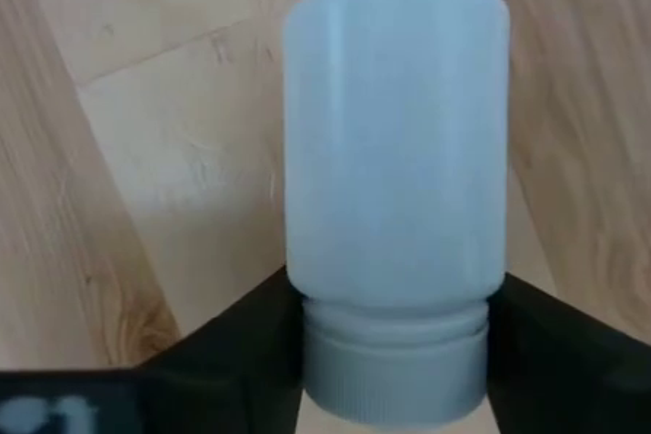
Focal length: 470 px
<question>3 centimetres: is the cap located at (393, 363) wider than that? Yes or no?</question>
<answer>no</answer>
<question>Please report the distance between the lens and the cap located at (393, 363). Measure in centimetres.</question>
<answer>7.4 centimetres from the camera.</answer>
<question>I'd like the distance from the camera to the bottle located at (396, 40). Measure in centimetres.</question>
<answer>Looks like 6.9 centimetres.</answer>
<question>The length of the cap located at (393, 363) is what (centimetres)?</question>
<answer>Roughly 3.2 centimetres.</answer>
